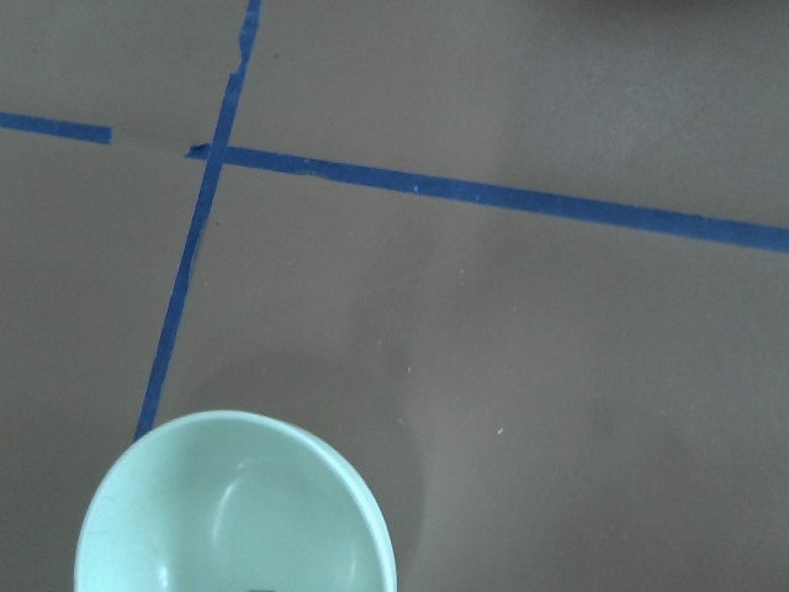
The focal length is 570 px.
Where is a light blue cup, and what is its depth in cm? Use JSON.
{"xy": [226, 500], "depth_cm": 27.1}
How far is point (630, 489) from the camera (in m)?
0.235
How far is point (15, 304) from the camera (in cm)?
33.1
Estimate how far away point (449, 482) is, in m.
0.254
